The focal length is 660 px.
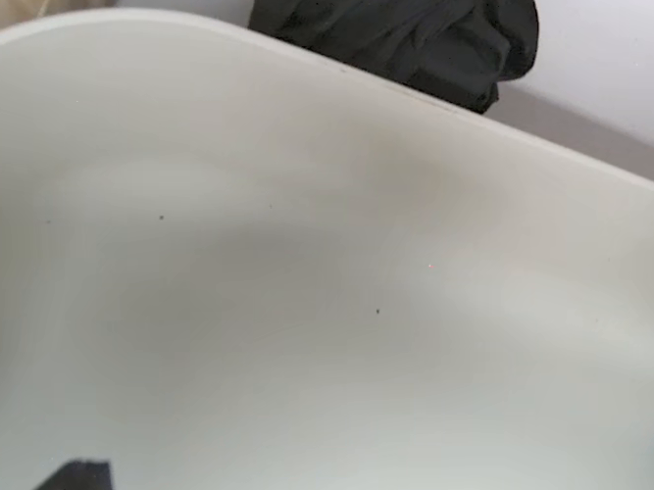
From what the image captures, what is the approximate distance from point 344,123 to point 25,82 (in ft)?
0.208

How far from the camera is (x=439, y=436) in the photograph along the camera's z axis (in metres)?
0.203

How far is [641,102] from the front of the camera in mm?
248

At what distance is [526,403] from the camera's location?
21.1cm

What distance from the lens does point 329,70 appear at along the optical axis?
13.0 centimetres

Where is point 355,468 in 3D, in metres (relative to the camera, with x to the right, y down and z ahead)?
(0.010, 0.055, 0.195)

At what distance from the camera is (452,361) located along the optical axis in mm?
207

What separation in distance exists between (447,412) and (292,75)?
113 mm

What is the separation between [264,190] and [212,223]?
0.054 feet

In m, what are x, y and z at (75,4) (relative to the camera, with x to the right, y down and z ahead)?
(-0.065, -0.060, 0.178)

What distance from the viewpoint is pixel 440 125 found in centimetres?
14.0

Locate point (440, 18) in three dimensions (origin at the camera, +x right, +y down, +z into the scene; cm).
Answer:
(2.9, -5.5, 16.2)

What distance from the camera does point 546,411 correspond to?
212mm

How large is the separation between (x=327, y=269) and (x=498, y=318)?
0.189ft

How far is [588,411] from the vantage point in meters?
0.216

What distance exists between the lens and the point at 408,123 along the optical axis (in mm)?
143
